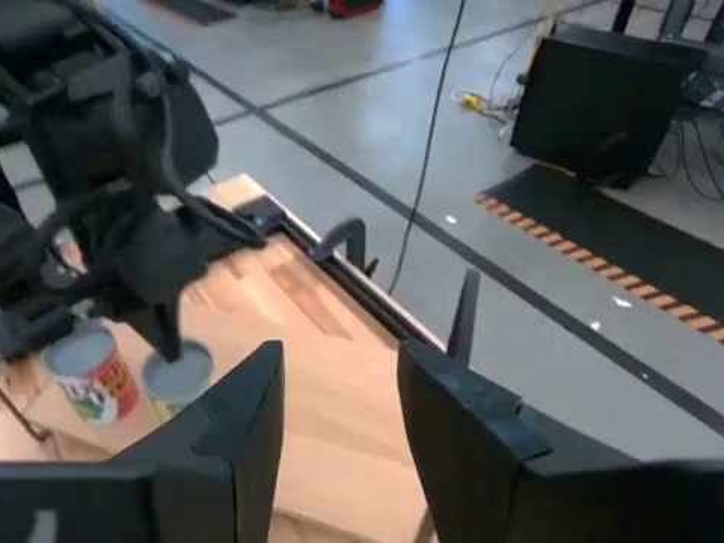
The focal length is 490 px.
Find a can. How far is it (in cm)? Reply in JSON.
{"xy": [85, 361], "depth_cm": 44.6}
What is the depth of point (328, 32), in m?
4.198
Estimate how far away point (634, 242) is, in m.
2.008
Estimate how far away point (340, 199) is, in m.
2.383
